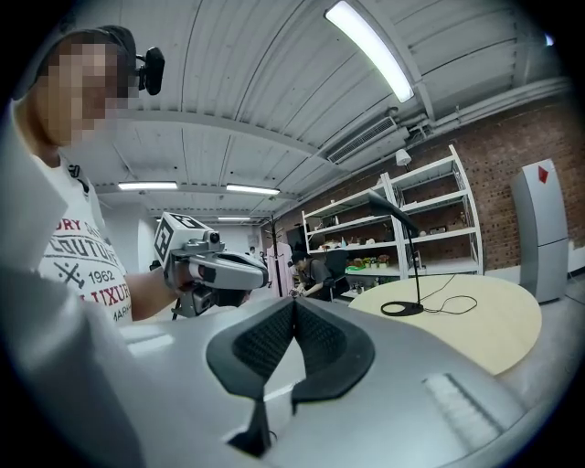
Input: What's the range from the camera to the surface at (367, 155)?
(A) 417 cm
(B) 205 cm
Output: (B)
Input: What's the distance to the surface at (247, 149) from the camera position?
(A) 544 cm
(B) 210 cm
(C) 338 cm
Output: (B)
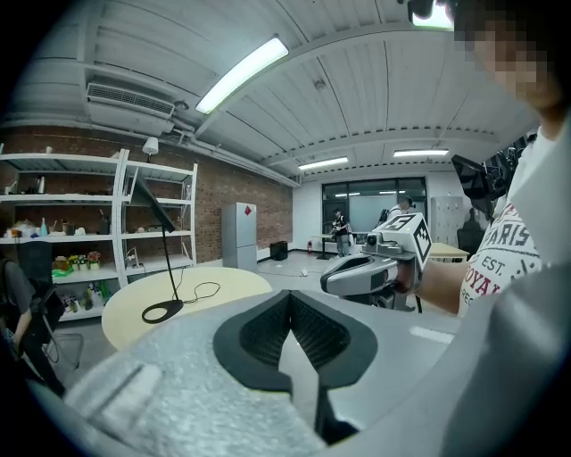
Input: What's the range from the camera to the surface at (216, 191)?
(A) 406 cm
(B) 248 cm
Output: (B)
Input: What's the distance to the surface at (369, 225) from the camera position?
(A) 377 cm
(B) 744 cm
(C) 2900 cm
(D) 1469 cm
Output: (A)
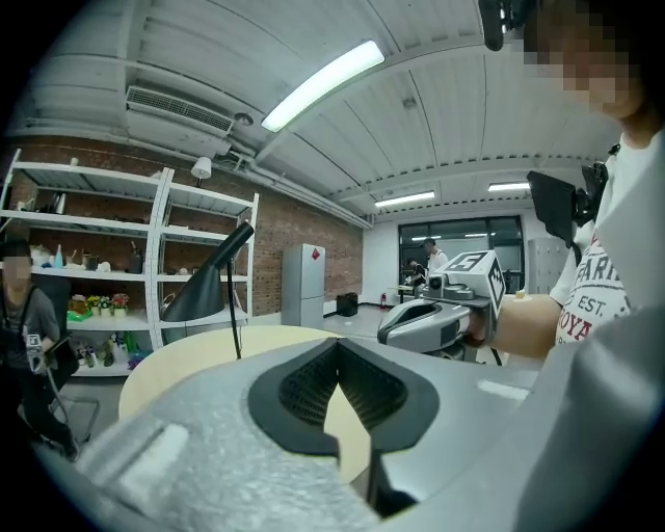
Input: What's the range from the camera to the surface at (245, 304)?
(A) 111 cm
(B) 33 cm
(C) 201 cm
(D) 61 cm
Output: (C)
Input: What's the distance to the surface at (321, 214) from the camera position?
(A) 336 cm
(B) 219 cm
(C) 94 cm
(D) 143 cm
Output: (A)
